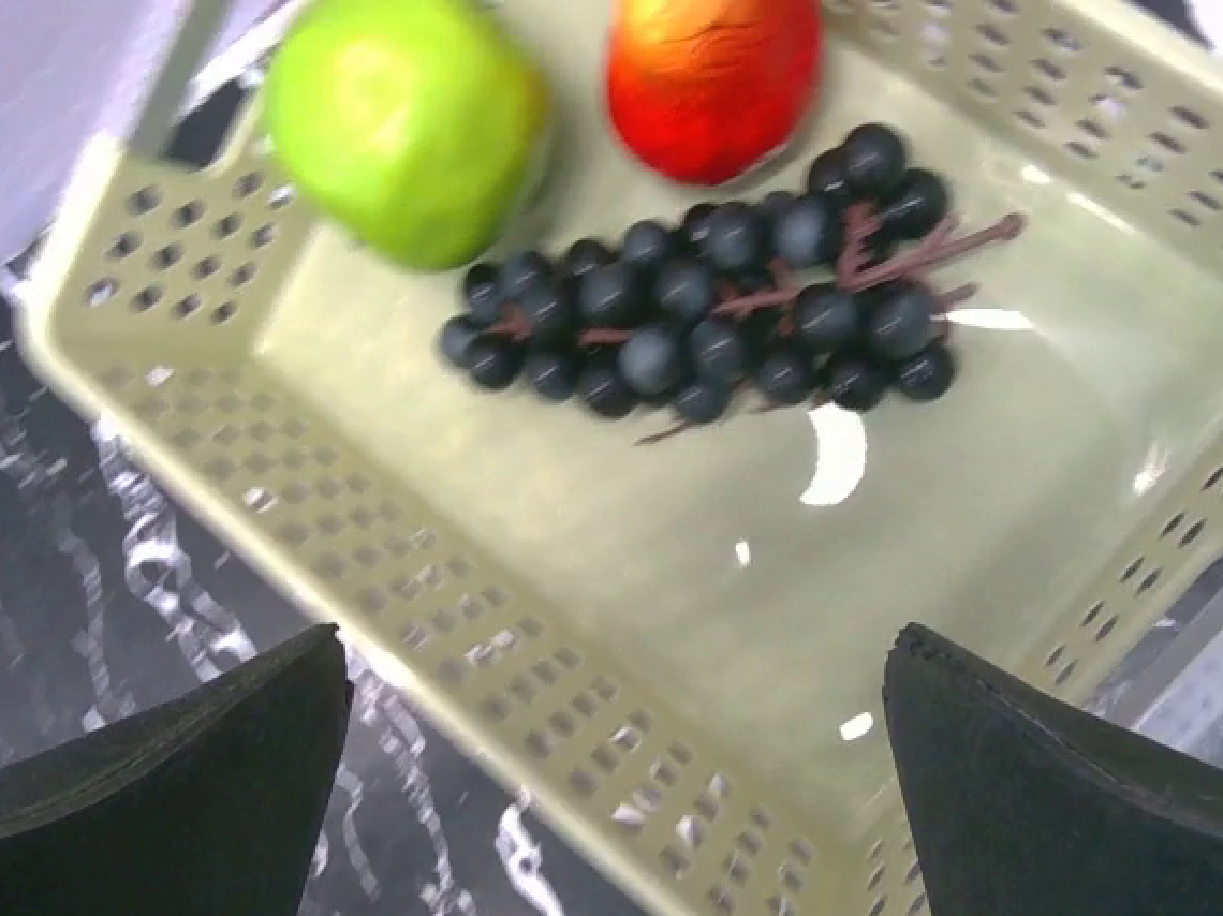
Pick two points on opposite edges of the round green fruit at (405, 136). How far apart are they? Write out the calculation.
Physical size ≈ 7.4 cm
Edges: (267, 136), (548, 136)
Apparent size = 548 - 267 = 281 px
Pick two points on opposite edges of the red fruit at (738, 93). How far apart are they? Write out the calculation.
Physical size ≈ 5.4 cm
Edges: (606, 93), (816, 93)
Apparent size = 816 - 606 = 210 px
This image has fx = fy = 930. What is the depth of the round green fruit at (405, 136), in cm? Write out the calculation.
Depth = focal length * physical size / apparent size = 930 * 7.4 / 281 = 24.5 cm
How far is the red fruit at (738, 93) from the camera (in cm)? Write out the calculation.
Depth = focal length * physical size / apparent size = 930 * 5.4 / 210 = 23.9 cm
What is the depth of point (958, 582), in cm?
26.9
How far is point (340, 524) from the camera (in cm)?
27.4
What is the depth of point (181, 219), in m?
0.27
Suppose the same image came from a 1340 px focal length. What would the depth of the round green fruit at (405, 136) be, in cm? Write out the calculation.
Depth = focal length * physical size / apparent size = 1340 * 7.4 / 281 = 35.3 cm
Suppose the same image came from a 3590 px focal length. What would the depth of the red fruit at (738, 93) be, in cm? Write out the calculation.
Depth = focal length * physical size / apparent size = 3590 * 5.4 / 210 = 92.3 cm
